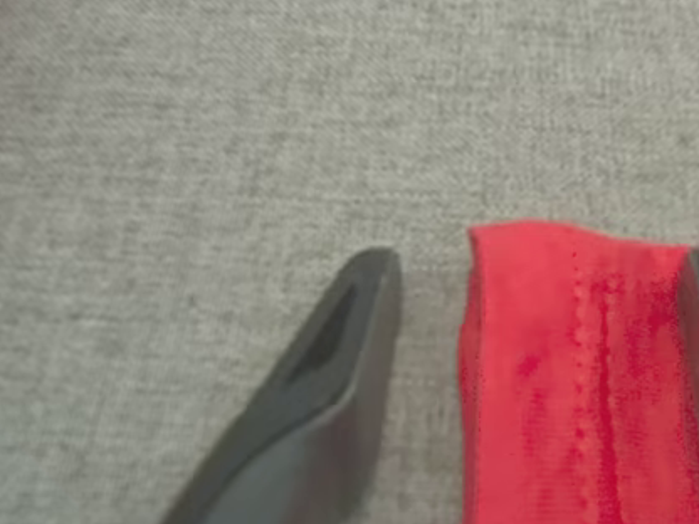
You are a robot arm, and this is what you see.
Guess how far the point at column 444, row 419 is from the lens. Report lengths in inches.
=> 3.8 inches
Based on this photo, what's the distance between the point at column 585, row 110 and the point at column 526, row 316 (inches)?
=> 1.5 inches
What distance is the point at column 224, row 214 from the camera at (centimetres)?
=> 11.2 centimetres
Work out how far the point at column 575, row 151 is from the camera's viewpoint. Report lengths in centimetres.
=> 11.1 centimetres
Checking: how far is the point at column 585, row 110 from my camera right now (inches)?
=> 4.5 inches
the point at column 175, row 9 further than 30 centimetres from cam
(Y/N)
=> N
